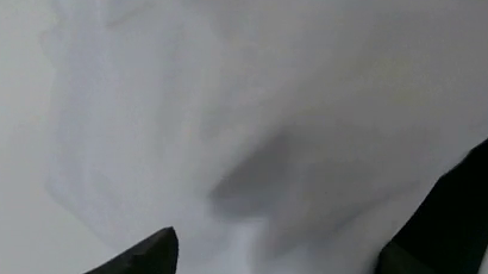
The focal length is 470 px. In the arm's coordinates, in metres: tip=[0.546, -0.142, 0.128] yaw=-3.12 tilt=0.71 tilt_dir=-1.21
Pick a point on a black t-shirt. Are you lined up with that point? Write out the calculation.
Black t-shirt: pixel (474, 211)
Where the gripper would land if it went straight down: (270, 237)
Gap right in the picture ≈ 0.071 m
Gap up in the picture ≈ -0.012 m, ignoring height (the point only appears above the landing spot because of the viewpoint)
Picture right, in the arm's axes = (cos(yaw), sin(yaw)) = (cos(-3.12), sin(-3.12)) = (-1.000, -0.022)
Picture up, in the arm's axes = (-sin(yaw), cos(yaw)) = (0.022, -1.000)
Move = gap right × picture right + gap up × picture up = 0.071 × (-1.000, -0.022) + (-0.012) × (0.022, -1.000) = (-0.071, 0.010) m
Target = tip + move = (0.546, -0.142) + (-0.071, 0.010) = (0.475, -0.132) m
Length of the move = √((-0.071)² + 0.010²) = 0.072 m
Lined up (within 0.02 m)? 0.072 ≥ 0.02, so no
